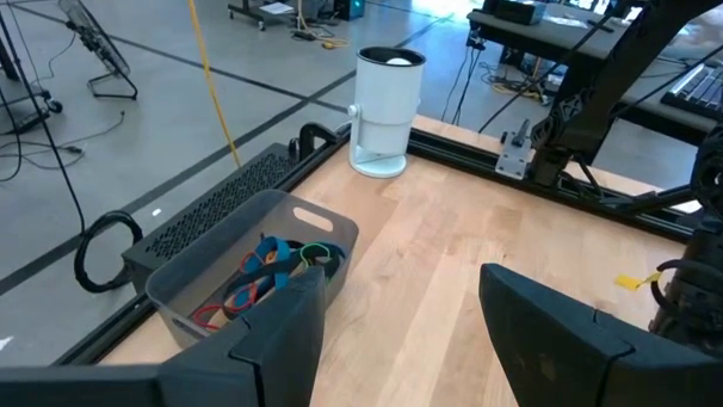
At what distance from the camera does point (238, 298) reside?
1.335ft

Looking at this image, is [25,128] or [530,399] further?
[25,128]

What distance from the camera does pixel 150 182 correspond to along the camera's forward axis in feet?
6.41

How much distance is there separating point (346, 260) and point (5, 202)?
2031mm

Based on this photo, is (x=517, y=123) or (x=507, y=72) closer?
(x=517, y=123)

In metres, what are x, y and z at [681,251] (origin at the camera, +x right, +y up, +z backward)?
(0.508, -0.076, -0.601)

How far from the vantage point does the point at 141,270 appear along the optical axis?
82.8 cm

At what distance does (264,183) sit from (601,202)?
79.5 centimetres

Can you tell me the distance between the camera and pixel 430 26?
16.673 ft

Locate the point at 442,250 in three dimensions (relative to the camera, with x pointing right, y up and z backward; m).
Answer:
(0.114, -0.066, -0.546)

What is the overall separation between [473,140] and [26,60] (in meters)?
3.47

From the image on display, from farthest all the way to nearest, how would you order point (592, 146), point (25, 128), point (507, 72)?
point (507, 72), point (25, 128), point (592, 146)

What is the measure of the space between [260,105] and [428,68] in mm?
1845

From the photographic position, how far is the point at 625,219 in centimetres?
63.8

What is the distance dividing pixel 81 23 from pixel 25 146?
889 mm

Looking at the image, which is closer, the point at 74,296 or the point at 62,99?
the point at 74,296

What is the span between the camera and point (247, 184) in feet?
3.45

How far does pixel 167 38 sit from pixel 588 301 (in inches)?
162.39

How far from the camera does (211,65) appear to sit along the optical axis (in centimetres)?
325.2

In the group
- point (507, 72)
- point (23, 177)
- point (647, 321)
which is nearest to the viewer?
point (647, 321)

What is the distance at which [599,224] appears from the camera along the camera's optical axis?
632 mm

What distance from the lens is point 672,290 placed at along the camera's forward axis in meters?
0.35

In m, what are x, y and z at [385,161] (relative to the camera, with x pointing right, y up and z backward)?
(0.043, 0.074, -0.683)
